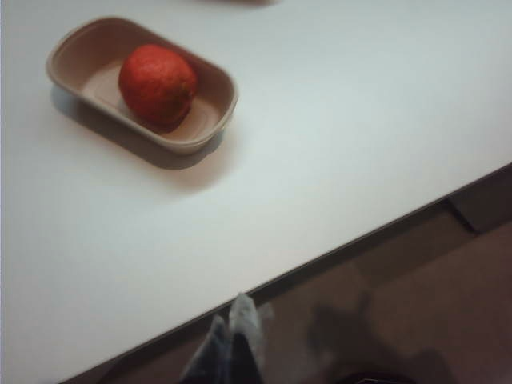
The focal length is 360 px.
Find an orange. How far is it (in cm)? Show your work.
Location: (157, 79)
Opposite edges: (140, 116), (173, 51)
Size in pixels = √((173 − 140)² + (116 − 51)²) = 73 px
Physical size ≈ 7.2 cm
Depth = focal length × physical size ÷ size in pixels = 360 × 7.2 ÷ 73 = 35.5 cm
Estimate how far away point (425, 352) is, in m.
1.041
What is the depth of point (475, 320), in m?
1.099
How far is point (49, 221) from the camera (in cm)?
34.2
